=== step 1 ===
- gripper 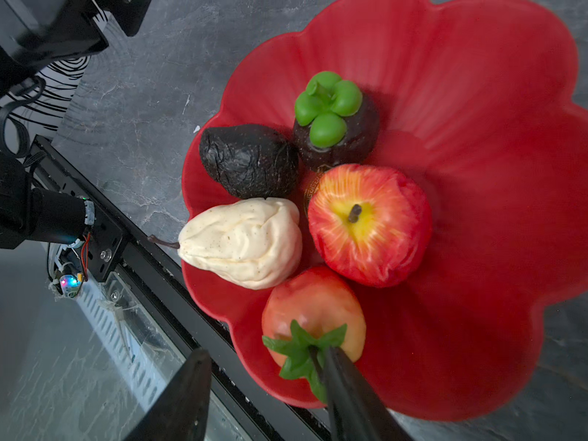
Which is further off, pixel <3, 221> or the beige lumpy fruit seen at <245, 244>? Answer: pixel <3, 221>
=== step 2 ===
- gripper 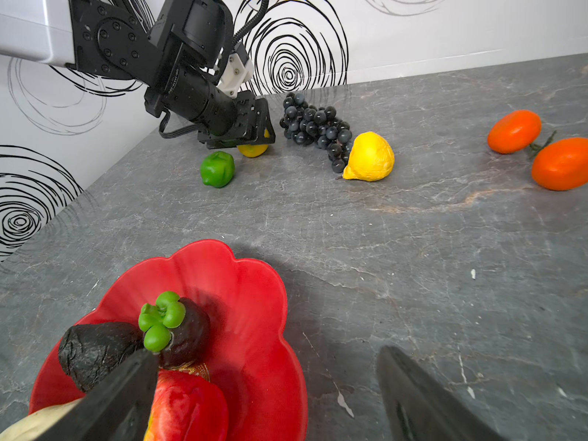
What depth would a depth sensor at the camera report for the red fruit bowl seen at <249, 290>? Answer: around 23.6 cm
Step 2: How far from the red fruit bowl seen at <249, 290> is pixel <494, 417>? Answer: around 18.9 cm
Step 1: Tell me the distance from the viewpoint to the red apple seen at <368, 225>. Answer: around 12.9 cm
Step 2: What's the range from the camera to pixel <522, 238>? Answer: around 24.4 cm
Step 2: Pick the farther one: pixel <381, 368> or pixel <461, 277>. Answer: pixel <461, 277>
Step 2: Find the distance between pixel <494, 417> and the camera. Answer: around 17.4 cm
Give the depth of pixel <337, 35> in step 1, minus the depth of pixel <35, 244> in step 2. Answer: -26.4 cm
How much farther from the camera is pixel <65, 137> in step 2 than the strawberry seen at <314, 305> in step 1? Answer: 43.8 cm
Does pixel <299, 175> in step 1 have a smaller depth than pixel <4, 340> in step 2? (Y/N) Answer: Y
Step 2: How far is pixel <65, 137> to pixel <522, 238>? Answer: around 87.5 cm
